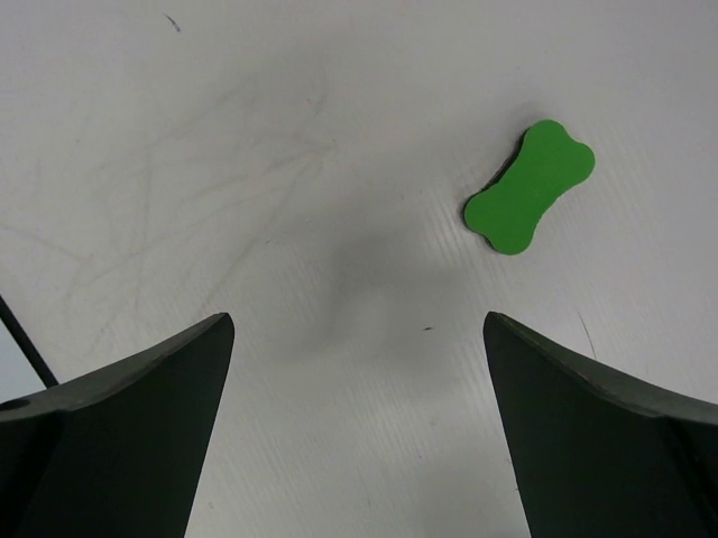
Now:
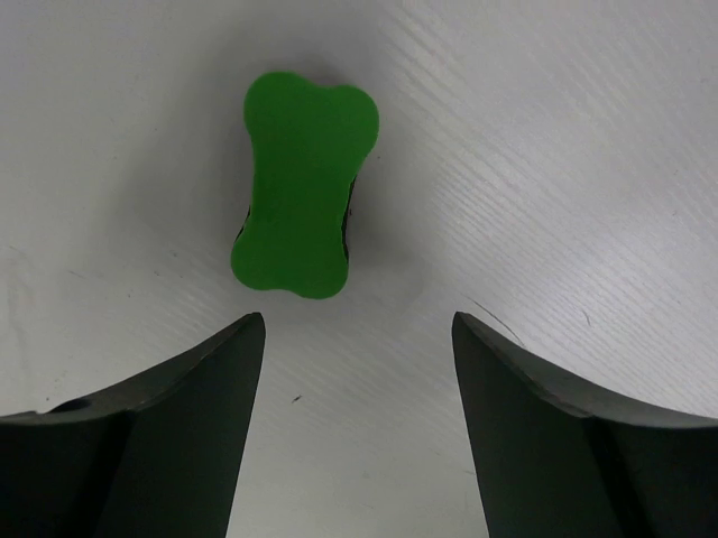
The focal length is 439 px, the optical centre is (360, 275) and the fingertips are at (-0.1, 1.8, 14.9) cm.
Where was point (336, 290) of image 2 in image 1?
[516, 252]
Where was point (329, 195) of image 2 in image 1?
[544, 195]
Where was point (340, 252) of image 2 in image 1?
[531, 230]
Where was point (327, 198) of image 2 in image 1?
[542, 196]
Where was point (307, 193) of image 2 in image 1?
[533, 188]
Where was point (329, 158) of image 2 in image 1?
[556, 176]
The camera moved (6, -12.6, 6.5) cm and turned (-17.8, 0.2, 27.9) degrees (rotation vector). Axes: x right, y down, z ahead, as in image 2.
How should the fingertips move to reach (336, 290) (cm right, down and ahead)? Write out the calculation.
In image 1: (516, 252)
Lens distortion: small
Without the rotation = (516, 252) rotated by (17.8, -0.2, -27.9) degrees = (463, 34)
Shift in y = 34 - 290 = -256 px
Pixels from centre = 34 - 275 = -241 px
Depth = (focal length · move down - pixels from centre · move ahead) / shift = (439 · (-12.6) - (-241) · 6.5) / (-256) = (-5531.4 - (-1566.5)) / (-256) = -3964.9 / (-256) = 15.5 cm
Right of the camera = (x - centre x) · depth / focal length = (336 - 360) · 15.5 / 439 = -0.8 cm
Down from the camera = (y - centre y) · depth / focal length = (290 - 275) · 15.5 / 439 = 0.5 cm
From the fingertips = (right, down, depth) - fingertips = (-0.8, 0.5, 15.5) - (-0.1, 1.8, 14.9) = (-0.7, -1.3, 0.6) cm
If I closed now, would that point be between the fingertips? maybe
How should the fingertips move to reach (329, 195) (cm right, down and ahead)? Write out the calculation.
In image 1: (544, 195)
Lens distortion: small
Without the rotation = (544, 195) rotated by (17.8, -0.2, -27.9) degrees = (466, -47)
Shift in y = -47 - 195 = -242 px
Pixels from centre = -47 - 275 = -322 px
Depth = (focal length · move down - pixels from centre · move ahead) / shift = (439 · (-12.6) - (-322) · 6.5) / (-242) = (-5531.4 - (-2093)) / (-242) = -3438.4 / (-242) = 14.2 cm
Right of the camera = (x - centre x) · depth / focal length = (329 - 360) · 14.2 / 439 = -1.0 cm
Down from the camera = (y - centre y) · depth / focal length = (195 - 275) · 14.2 / 439 = -2.6 cm
From the fingertips = (right, down, depth) - fingertips = (-1.0, -2.6, 14.2) - (-0.1, 1.8, 14.9) = (-0.9, -4.4, -0.7) cm
If I closed now, would that point be between the fingertips? no
